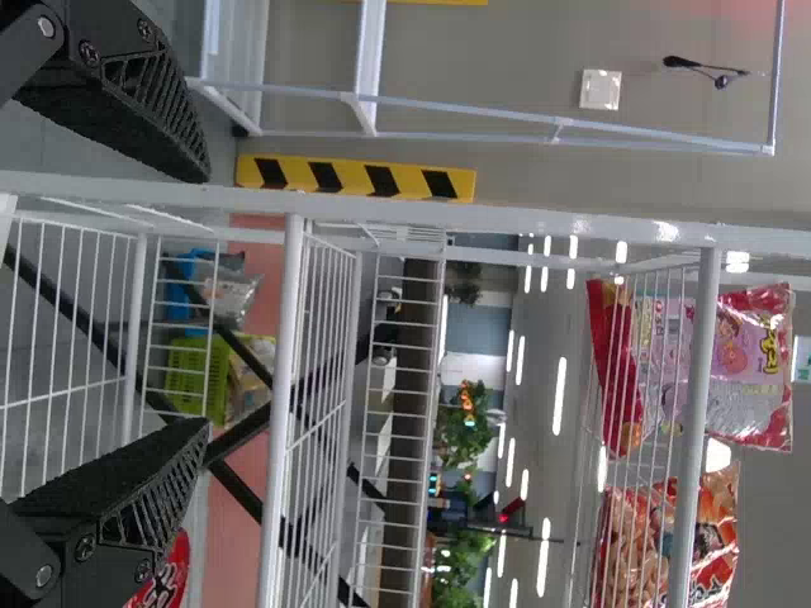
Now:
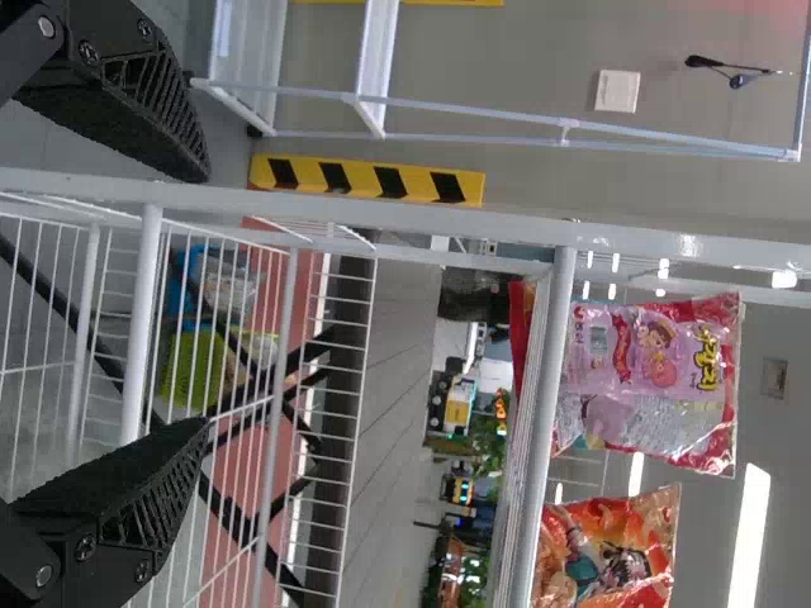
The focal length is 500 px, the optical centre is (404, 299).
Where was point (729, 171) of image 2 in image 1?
[707, 168]
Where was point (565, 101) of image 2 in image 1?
[552, 100]
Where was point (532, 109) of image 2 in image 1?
[516, 108]
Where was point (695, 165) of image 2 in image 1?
[674, 162]
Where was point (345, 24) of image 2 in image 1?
[332, 25]
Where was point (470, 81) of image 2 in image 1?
[455, 80]
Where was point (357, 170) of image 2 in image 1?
[348, 169]
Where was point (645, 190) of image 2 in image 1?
[626, 187]
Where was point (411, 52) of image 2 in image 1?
[397, 52]
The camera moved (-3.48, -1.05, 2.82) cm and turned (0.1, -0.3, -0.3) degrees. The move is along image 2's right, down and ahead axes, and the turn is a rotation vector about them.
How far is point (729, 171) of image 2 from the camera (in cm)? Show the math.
Same point in image 1: (707, 168)
Lens distortion: small
Corrected for the turn = (707, 168) rotated by (-0.1, 0.3, 0.3) degrees = (711, 170)
Disparity in x = 711 - 729 = -18 px
Pixels from centre = 711 - 404 = 307 px
Depth = (focal length * move right - pixels from centre * move ahead) / disparity = (500 * (-3.48) - 307 * 2.82) / (-18) = (-1740 - 865.74) / (-18) = -2605.74 / (-18) = 144.8 cm
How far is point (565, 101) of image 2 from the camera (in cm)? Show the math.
Same point in image 1: (552, 100)
Lens distortion: small
Corrected for the turn = (552, 100) rotated by (-0.1, 0.3, 0.3) degrees = (556, 101)
Disparity in x = 556 - 565 = -9 px, too small to triangulate
Depth ≈ 152.4 cm
